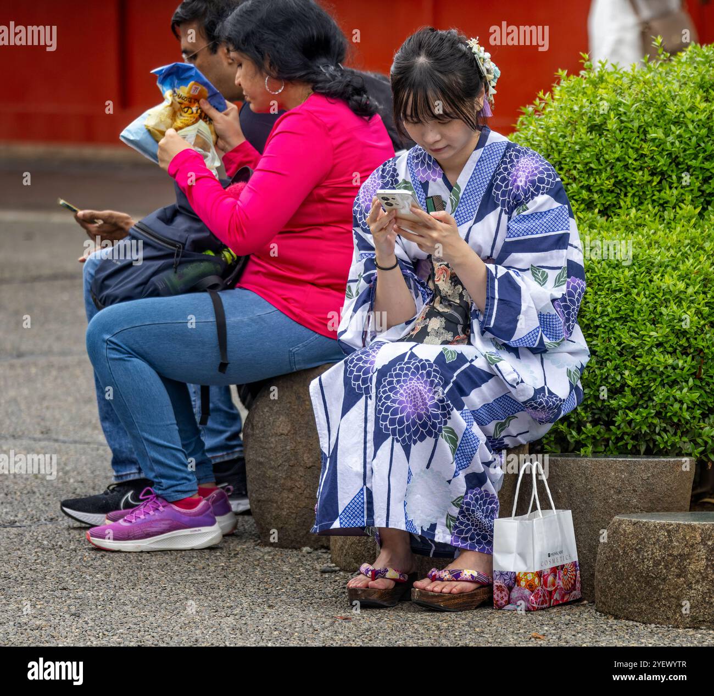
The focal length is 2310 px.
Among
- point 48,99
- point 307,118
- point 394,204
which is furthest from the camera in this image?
point 48,99

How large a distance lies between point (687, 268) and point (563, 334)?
563 millimetres

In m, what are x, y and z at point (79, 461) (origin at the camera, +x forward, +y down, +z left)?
(10.37, 0.51, 1.25)

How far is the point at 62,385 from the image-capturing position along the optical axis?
13.2 meters

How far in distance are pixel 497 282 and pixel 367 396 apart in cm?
49

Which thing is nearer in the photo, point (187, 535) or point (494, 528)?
point (494, 528)

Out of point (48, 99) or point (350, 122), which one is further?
point (48, 99)

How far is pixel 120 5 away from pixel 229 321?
94.1ft

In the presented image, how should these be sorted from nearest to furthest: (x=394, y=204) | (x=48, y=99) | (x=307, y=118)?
(x=394, y=204), (x=307, y=118), (x=48, y=99)

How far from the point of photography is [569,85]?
830cm

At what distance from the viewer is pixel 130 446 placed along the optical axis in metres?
8.53

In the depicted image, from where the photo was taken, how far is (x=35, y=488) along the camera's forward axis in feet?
31.3

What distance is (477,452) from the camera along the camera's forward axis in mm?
6273

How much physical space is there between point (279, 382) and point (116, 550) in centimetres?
79

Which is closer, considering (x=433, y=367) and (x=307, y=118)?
(x=433, y=367)

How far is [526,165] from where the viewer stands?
6602 mm

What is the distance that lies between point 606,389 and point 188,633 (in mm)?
1489

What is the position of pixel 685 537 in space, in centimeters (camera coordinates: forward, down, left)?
(587, 48, -84)

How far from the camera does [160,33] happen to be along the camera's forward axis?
35125 millimetres

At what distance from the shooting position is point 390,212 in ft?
20.7

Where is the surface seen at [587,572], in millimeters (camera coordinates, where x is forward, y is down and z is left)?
(6699, 652, -668)

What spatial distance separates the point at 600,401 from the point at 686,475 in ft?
1.30

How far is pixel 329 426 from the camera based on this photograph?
666 centimetres
